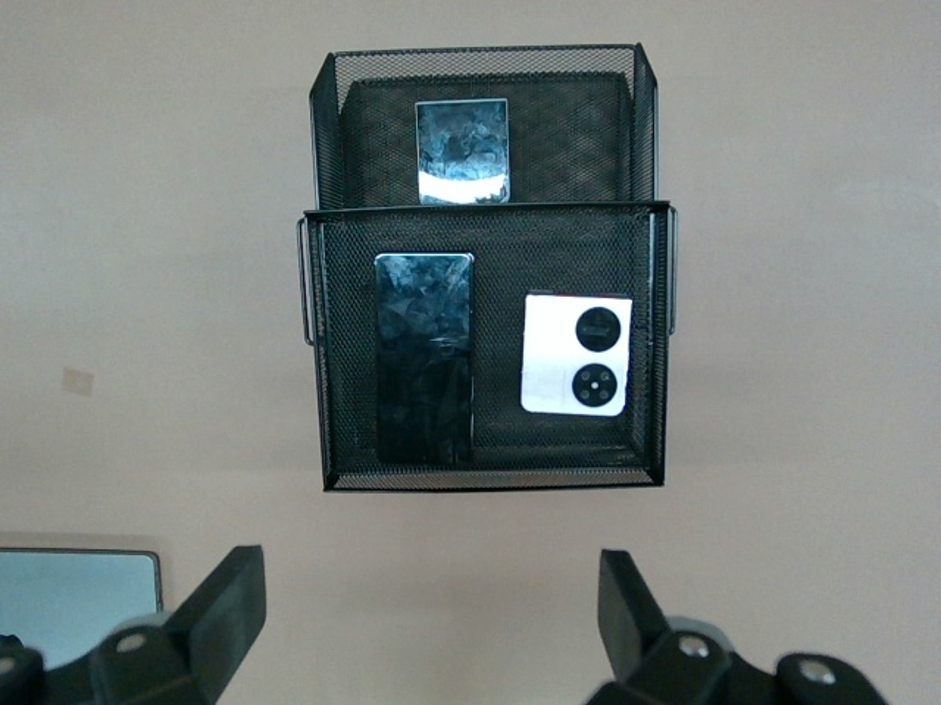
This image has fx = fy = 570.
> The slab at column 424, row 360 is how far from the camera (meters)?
0.417 meters
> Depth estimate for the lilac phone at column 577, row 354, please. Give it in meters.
0.403 meters
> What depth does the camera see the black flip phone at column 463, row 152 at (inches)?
17.6 inches
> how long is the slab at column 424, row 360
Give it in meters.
0.156 meters
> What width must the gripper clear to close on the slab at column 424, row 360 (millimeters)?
68 millimeters
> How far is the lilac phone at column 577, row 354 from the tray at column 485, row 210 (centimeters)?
12.0 centimeters
